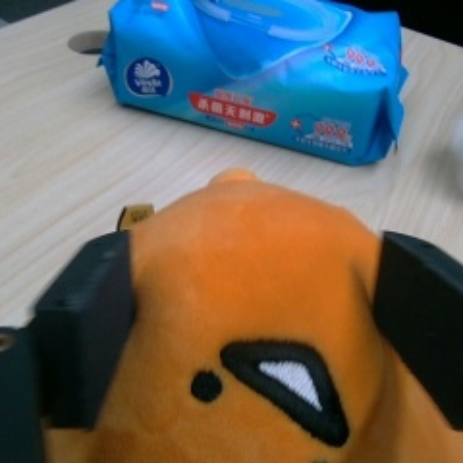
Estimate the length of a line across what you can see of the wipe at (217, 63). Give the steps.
Actual span ~ 19.6 cm
Opposite edges: (105, 45), (398, 93)
Span in pixels = sqrt((398 - 105)**2 + (93 - 45)**2) = 297 px
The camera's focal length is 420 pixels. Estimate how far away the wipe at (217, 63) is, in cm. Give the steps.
Distance from the camera = focal length * actual span / span in pixels = 420 * 19.6 / 297 = 27.7 cm
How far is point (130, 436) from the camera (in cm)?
9.4
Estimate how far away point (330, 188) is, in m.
0.276
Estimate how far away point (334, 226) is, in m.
0.116
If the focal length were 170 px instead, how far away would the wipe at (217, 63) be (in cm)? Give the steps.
Distance from the camera = focal length * actual span / span in pixels = 170 * 19.6 / 297 = 11.2 cm
